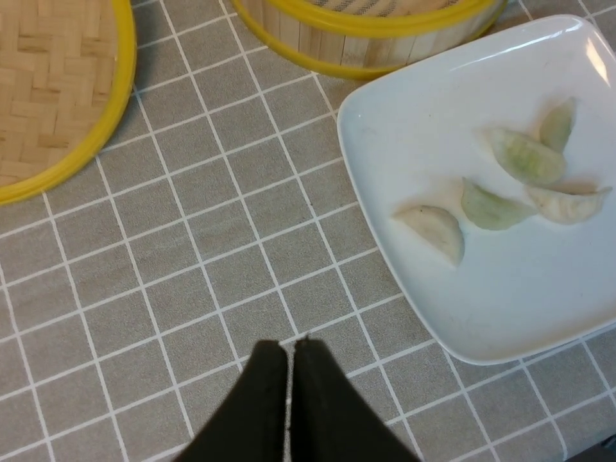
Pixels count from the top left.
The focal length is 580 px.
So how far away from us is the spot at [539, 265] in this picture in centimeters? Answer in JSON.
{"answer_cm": 43.5}
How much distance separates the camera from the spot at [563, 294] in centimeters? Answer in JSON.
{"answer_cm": 42.9}
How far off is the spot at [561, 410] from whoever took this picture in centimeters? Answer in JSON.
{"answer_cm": 41.2}
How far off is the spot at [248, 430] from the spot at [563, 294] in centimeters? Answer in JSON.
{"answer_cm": 39.9}
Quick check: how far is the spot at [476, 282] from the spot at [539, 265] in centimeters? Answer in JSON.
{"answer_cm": 4.8}
